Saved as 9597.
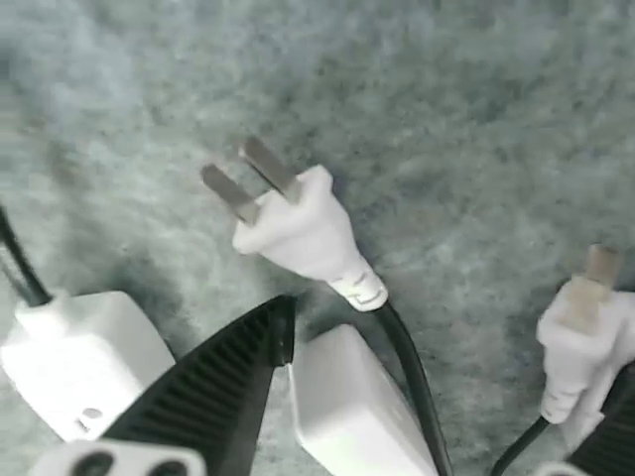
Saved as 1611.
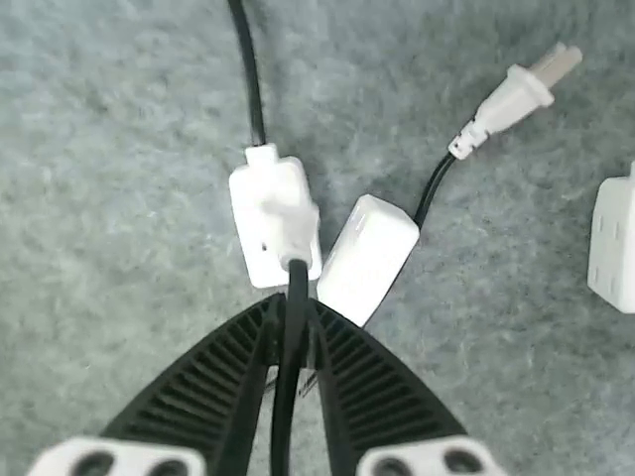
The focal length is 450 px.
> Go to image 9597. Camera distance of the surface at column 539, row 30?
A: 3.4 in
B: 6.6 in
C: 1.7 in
A
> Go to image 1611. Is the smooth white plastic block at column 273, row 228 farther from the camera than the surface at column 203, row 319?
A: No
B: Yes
A
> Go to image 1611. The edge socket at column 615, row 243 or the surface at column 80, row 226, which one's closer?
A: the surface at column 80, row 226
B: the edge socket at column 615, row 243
B
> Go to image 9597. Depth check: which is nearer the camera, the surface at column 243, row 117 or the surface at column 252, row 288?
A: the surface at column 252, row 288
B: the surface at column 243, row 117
B
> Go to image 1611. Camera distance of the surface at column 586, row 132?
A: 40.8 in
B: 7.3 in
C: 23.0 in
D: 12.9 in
B
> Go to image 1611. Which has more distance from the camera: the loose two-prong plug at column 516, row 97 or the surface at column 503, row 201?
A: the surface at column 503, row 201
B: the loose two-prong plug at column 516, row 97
A
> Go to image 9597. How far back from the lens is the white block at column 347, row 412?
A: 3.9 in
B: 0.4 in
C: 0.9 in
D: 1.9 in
A
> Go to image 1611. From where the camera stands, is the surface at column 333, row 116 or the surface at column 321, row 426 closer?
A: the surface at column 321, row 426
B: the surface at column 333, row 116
B
